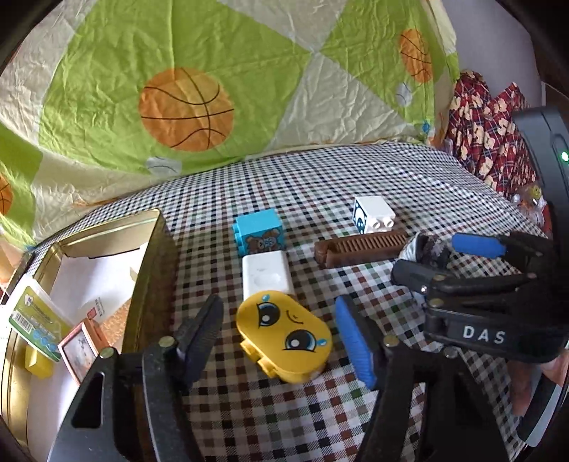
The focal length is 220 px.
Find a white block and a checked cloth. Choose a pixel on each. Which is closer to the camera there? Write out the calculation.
White block: pixel (265, 272), depth ≈ 16.3 cm
Checked cloth: pixel (244, 414), depth ≈ 10.2 cm
Compare the depths: 10.2 < 16.3
Answer: checked cloth
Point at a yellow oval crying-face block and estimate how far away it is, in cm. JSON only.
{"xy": [285, 339], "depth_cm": 11.2}
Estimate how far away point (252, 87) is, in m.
0.292
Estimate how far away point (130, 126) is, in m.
0.255
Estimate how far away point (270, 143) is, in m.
0.375
